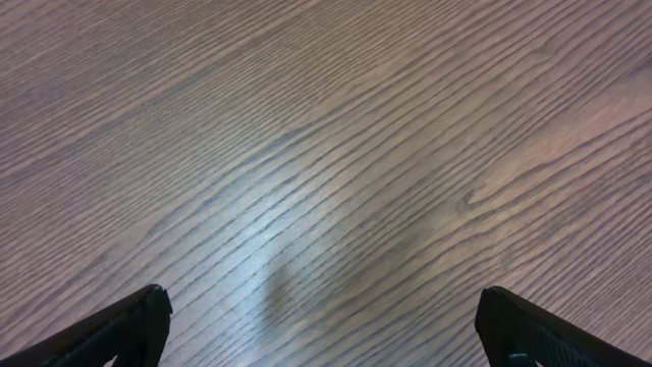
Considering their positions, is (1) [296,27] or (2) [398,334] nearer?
(2) [398,334]

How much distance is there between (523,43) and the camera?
0.925 ft

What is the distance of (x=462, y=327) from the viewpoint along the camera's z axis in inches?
9.29

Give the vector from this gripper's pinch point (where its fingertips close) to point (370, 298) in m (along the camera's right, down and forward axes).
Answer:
(0.034, 0.049, 0.144)

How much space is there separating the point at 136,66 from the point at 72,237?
143 millimetres

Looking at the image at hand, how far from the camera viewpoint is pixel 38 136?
25.8 cm

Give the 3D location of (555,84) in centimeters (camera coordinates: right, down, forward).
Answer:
(19.5, -8.2, 27.5)

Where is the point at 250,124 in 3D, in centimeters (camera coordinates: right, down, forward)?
(-5.8, -4.6, 26.3)

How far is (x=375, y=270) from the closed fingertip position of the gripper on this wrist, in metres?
0.156

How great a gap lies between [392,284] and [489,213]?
93 millimetres

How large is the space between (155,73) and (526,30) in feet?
1.044

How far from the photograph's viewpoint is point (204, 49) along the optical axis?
0.276 m

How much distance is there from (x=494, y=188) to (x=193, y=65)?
0.860 ft

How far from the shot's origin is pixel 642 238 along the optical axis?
0.251 meters

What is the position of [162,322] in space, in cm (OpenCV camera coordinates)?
(-4.5, 3.9, 9.2)

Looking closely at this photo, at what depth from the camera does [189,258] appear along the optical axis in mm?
242

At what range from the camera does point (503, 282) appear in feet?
0.795

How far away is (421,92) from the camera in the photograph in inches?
10.69

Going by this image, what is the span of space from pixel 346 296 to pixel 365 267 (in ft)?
0.080

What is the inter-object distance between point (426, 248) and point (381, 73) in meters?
0.145

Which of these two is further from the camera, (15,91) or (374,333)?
(15,91)

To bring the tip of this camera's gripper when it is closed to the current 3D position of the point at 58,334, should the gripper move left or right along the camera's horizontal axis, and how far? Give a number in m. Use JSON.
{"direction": "left", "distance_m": 0.051}

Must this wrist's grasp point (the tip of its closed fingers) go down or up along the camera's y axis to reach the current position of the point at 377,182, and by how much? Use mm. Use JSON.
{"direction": "up", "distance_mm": 34}

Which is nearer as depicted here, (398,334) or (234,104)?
(398,334)

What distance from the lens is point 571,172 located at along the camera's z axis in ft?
0.852
